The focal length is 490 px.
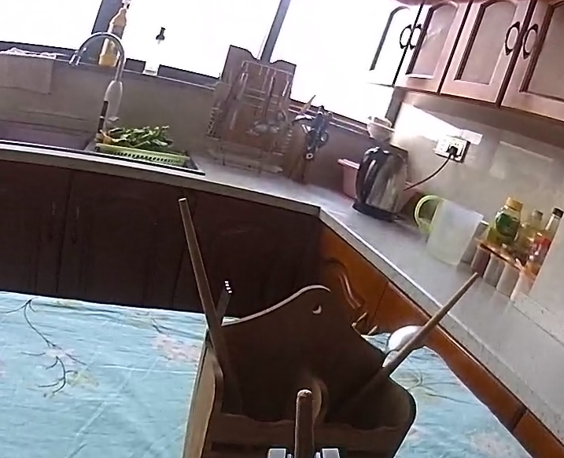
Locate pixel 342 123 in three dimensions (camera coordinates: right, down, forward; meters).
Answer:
(0.269, -0.490, 2.182)

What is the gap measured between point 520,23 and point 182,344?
4.068ft

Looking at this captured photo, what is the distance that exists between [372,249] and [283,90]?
79.8 cm

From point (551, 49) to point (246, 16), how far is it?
126.5 centimetres

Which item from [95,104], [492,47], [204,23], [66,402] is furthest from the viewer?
[204,23]

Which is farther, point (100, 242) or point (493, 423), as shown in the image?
point (100, 242)

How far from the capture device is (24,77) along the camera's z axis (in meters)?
1.550

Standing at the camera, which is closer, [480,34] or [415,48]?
[480,34]

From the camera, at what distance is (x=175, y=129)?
178.6 centimetres

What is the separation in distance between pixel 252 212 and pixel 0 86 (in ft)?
3.585

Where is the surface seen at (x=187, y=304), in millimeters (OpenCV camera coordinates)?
(-286, 222, 1436)

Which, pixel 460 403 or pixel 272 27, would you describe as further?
pixel 272 27

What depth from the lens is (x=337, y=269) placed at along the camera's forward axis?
128.6 cm

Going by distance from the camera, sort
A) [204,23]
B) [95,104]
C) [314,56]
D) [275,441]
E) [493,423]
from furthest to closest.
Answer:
1. [314,56]
2. [204,23]
3. [95,104]
4. [493,423]
5. [275,441]

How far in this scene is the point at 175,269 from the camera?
139.0cm

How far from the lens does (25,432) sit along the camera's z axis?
34.6cm

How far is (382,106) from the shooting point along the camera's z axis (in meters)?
2.219

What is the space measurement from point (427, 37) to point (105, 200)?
4.022 feet

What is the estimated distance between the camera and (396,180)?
160.1 centimetres

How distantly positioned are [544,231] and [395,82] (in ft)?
2.682

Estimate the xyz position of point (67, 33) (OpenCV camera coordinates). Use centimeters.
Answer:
(-86.1, -84.4, 173.7)

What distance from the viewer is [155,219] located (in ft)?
4.344

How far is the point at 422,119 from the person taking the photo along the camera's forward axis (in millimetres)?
2061
